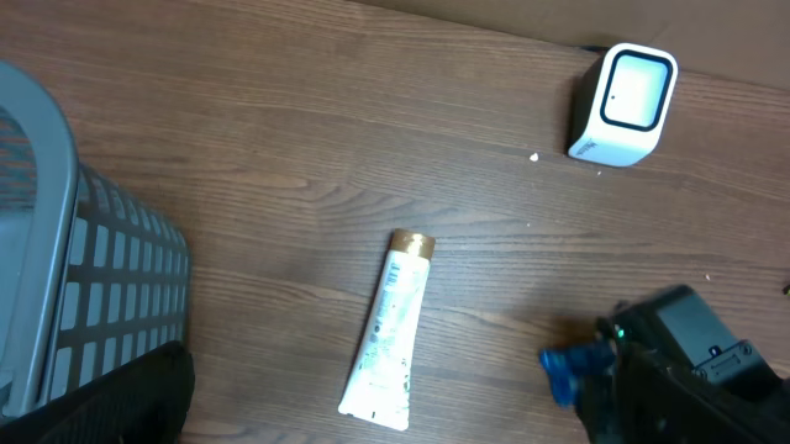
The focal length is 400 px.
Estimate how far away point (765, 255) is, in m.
0.520
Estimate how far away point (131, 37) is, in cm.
50.2
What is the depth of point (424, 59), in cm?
52.8
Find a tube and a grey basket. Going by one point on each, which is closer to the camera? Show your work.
Tube: at (374, 402), depth ≈ 43.3 cm
Grey basket: at (94, 252), depth ≈ 24.1 cm
Comparison: 24.1 < 43.3
Closer: grey basket
